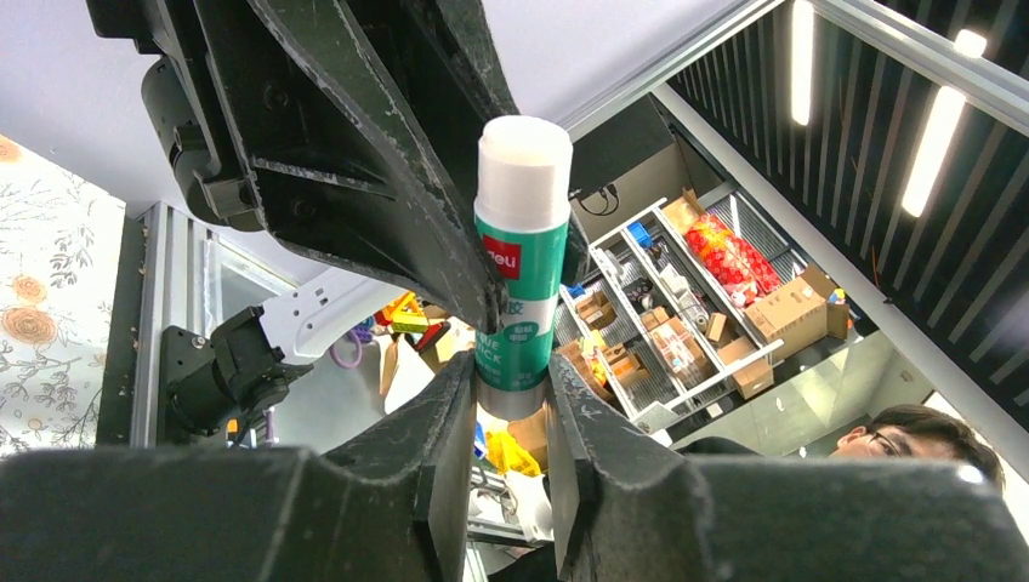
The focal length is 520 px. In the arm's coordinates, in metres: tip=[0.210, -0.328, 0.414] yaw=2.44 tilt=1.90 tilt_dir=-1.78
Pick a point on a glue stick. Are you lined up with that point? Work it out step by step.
Glue stick: pixel (523, 209)
Going straight down, the gripper lands: below the image
Error right in the image ≈ -0.037 m
Error up in the image ≈ -0.039 m, ignoring height (the point only appears above the landing spot because of the viewpoint)
Image right, in the arm's axes = (cos(yaw), sin(yaw)) = (cos(2.44), sin(2.44)) = (-0.764, 0.645)
Image up, in the arm's axes = (-sin(yaw), cos(yaw)) = (-0.645, -0.764)
Move = error right × image right + error up × image up = -0.037 × (-0.764, 0.645) + (-0.039) × (-0.645, -0.764) = (0.053, 0.006) m
New position = tip + move = (0.210, -0.328) + (0.053, 0.006) = (0.263, -0.322) m
Length of the move = √(0.053² + 0.006²) = 0.053 m
Lined up (within 0.02 m)? 0.053 ≥ 0.02, so no
